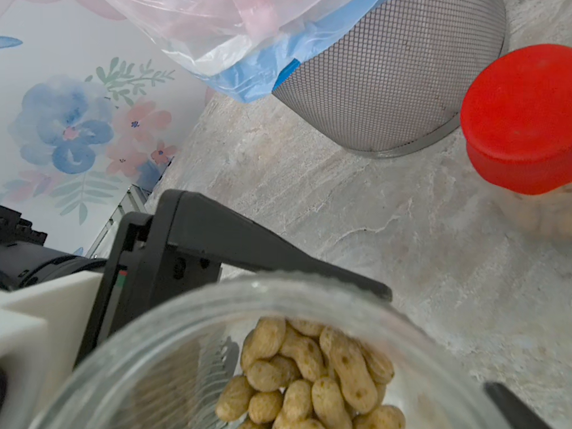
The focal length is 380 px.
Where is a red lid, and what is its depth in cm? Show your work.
Pixel: (538, 107)
Opposite edges: (513, 52), (563, 184)
Span in the image = √((563 − 513)² + (184 − 52)²) = 141 px
True span ≈ 7.1 cm
Distance = focal length × true span ÷ span in the image = 380 × 7.1 ÷ 141 = 19.1 cm
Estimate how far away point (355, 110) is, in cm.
31.6
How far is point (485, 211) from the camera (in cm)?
31.6
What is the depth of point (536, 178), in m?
0.19
